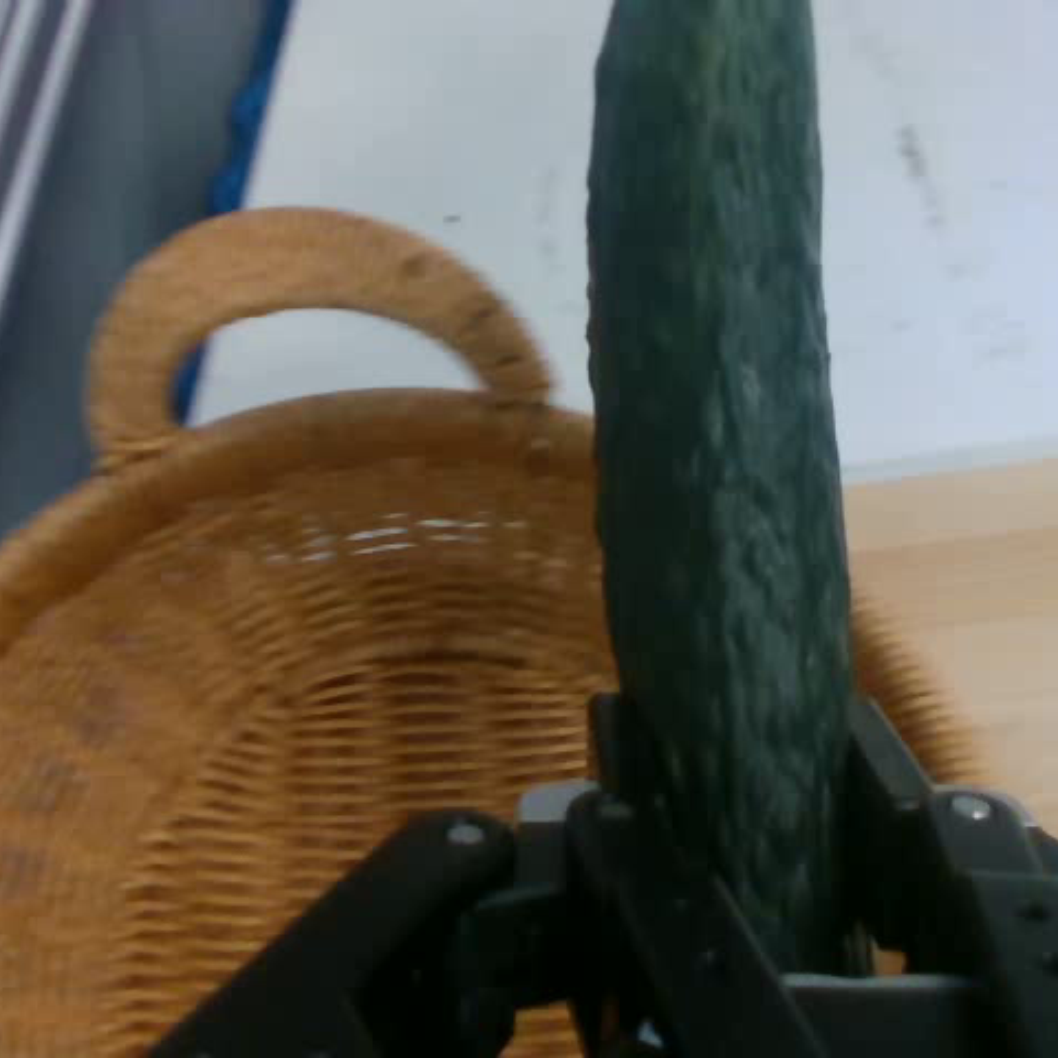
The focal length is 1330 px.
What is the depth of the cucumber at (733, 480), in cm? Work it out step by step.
Actual size ≈ 2.7 cm
Edges: (600, 489), (838, 474)
Size in pixels = √((838 − 600)² + (489 − 474)²) = 238 px
Distance from the camera = focal length × actual size / size in pixels = 1330 × 2.7 / 238 = 15.1 cm
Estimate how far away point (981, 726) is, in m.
0.34
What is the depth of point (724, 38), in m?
0.14
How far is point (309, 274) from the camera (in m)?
0.29
